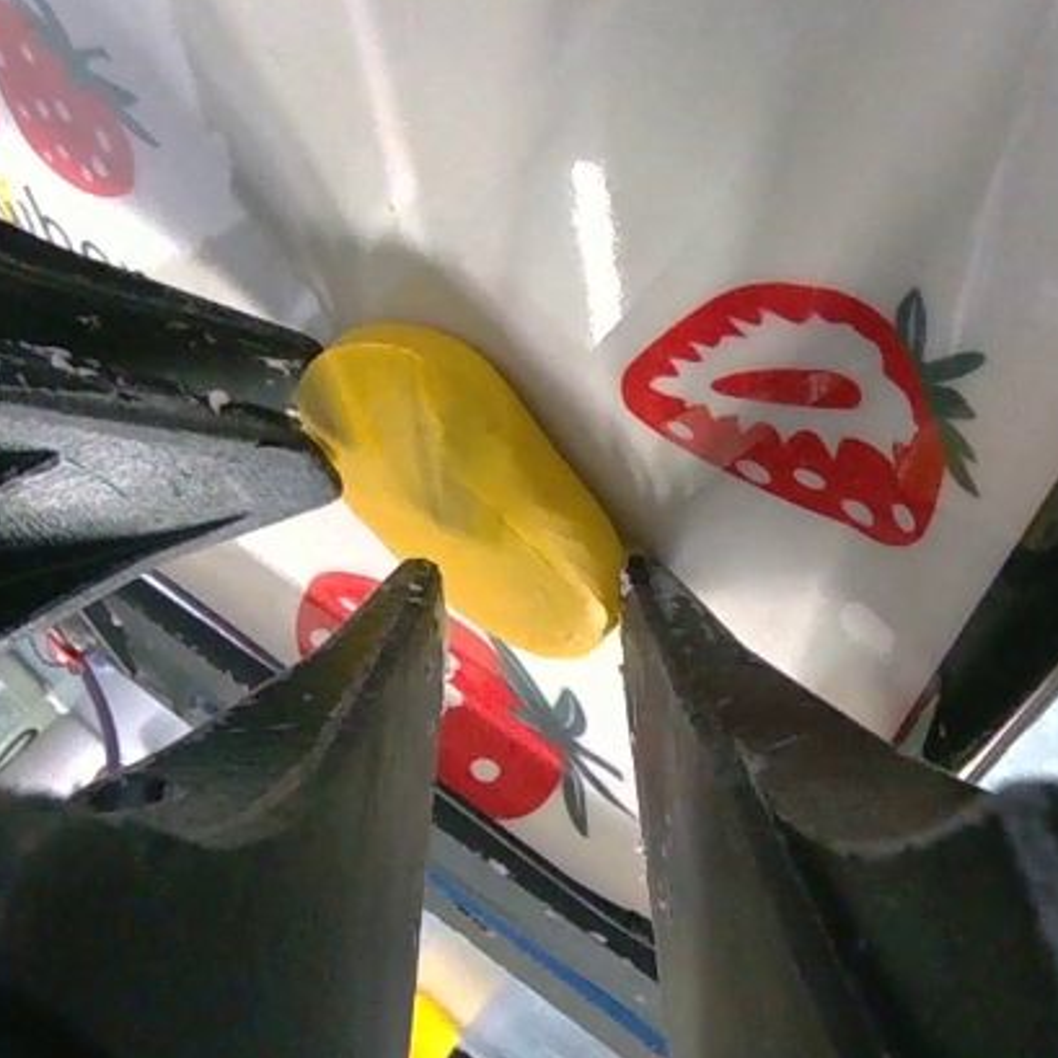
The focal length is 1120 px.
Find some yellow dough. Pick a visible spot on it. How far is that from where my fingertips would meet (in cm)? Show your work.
Where the fingertips would meet: pixel (532, 575), depth ≈ 14.9 cm
Yellow dough: pixel (461, 487), depth ≈ 14.0 cm
Ahead = object depth − fingertip depth = 14.0 − 14.9 = -0.9 cm
Right of the fingertips ≈ -0.9 cm
Down from the fingertips ≈ -1.2 cm
Distance = √(ahead² + right² + down²) = √((-0.9)² + (-0.9)² + (-1.2)²) = 1.7 cm
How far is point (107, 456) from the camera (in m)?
0.138
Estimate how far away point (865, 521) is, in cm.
11.3
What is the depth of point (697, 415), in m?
0.120
